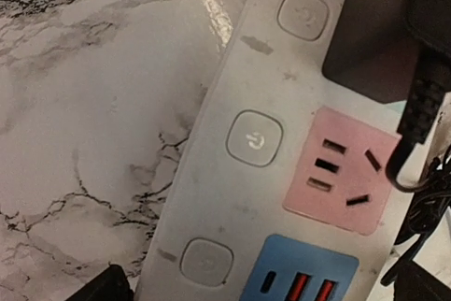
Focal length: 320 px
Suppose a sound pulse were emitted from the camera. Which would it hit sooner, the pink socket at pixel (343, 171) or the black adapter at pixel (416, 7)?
the black adapter
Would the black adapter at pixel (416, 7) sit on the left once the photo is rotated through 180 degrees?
yes
